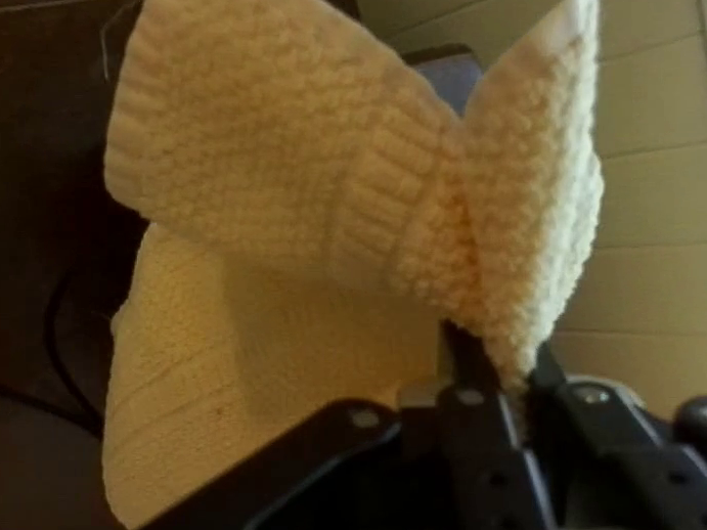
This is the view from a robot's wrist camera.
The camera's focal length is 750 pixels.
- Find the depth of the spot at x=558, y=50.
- 4.8 inches
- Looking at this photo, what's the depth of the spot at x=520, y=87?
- 5.0 inches
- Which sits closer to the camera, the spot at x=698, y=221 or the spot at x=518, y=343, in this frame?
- the spot at x=518, y=343
